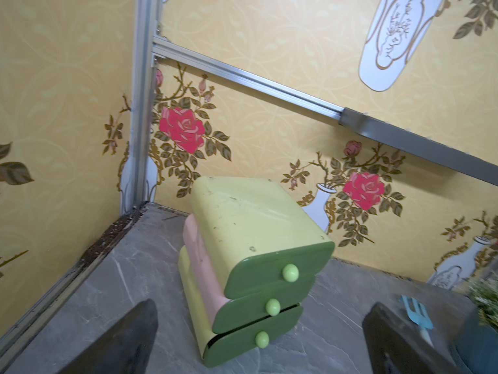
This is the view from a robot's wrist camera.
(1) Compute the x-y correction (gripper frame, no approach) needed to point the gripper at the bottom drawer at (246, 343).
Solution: 1.6 centimeters left; 30.1 centimeters down
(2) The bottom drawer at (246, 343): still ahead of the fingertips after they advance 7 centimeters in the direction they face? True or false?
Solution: True
